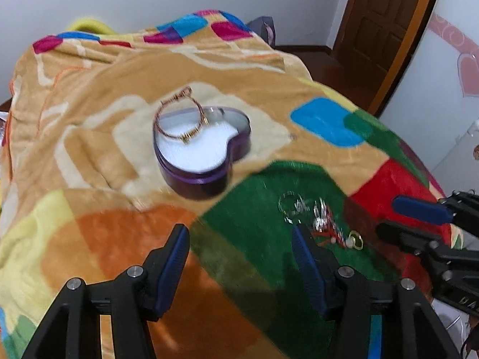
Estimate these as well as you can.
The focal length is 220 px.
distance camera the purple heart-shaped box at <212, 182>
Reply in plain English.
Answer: Around 18.3cm.
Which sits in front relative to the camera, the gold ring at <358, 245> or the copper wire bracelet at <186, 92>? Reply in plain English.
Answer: The gold ring is the nearer one.
